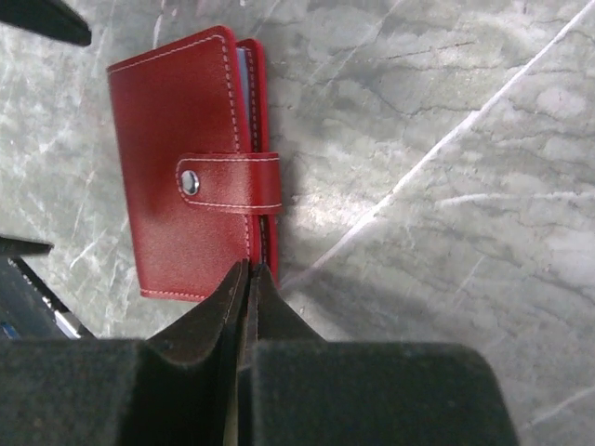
**Question:** I need to know which of pixel 568,407 and pixel 80,288 is farther from the camera.
**Answer:** pixel 80,288

**Question:** Which sits further from the lens, pixel 345,326 or pixel 551,295?
**Answer:** pixel 345,326

**Question:** Relative to the camera, is pixel 208,189 nearer than pixel 572,129? Answer yes or no.
**Answer:** no

**Question:** How far back from the lens is pixel 363,312 in mm?
**Answer:** 145 millimeters

**Question:** Estimate, in the real 3D scene, the distance from pixel 551,295 to pixel 568,407. Answer in mm.
**Answer:** 32 millimeters

